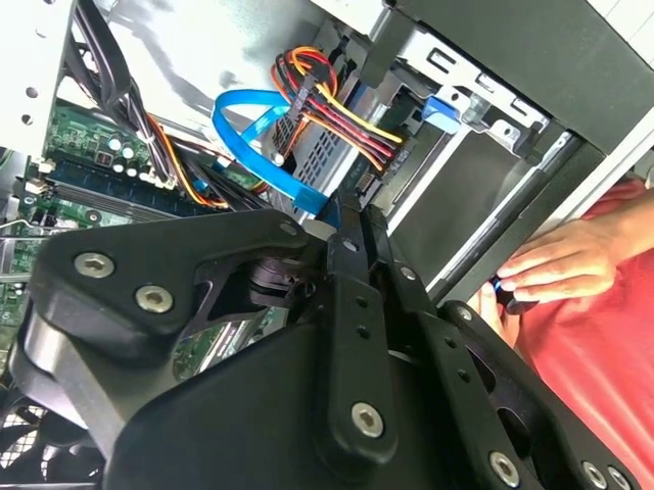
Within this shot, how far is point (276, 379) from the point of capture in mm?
73

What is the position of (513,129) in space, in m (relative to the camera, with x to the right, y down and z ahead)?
(0.088, -0.053, 0.189)

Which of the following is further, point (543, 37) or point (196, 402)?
point (543, 37)

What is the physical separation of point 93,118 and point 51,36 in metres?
0.18

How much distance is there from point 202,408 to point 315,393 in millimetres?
20

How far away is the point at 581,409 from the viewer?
0.60m

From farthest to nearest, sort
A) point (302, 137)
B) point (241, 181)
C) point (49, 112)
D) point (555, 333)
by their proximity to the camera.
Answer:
point (555, 333) → point (241, 181) → point (302, 137) → point (49, 112)

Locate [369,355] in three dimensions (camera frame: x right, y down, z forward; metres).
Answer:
(0.008, 0.022, 0.078)

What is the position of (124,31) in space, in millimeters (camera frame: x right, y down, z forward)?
(-133, -140, 265)

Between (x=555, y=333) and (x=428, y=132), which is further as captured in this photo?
(x=555, y=333)

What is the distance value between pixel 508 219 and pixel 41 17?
208 mm

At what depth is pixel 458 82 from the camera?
6.21 inches

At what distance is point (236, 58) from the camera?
29.2 cm

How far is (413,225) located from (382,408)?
9.01 inches

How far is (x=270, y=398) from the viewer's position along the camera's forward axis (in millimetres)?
69

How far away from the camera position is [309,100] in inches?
6.79

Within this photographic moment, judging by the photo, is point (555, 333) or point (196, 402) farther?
point (555, 333)

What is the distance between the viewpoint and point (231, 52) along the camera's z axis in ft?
0.95

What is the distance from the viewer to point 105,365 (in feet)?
0.22

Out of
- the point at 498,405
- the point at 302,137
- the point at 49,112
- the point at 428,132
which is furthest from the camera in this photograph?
the point at 302,137

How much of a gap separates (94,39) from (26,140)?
49mm

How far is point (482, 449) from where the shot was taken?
6.9 centimetres

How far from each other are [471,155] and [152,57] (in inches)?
8.88
